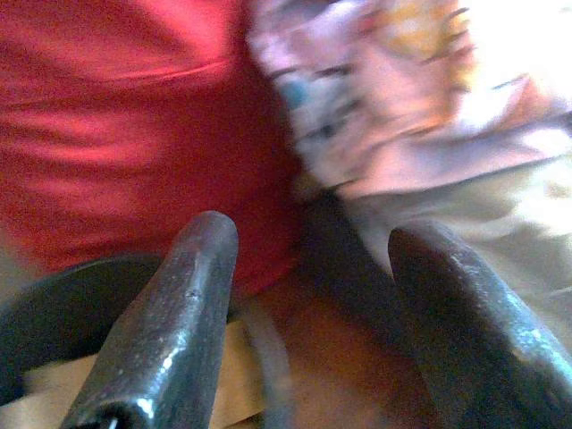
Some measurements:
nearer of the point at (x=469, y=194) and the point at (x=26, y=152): point at (x=26, y=152)
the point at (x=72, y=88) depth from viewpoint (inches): 10
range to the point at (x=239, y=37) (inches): 13
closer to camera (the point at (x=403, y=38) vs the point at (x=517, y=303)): point at (x=517, y=303)
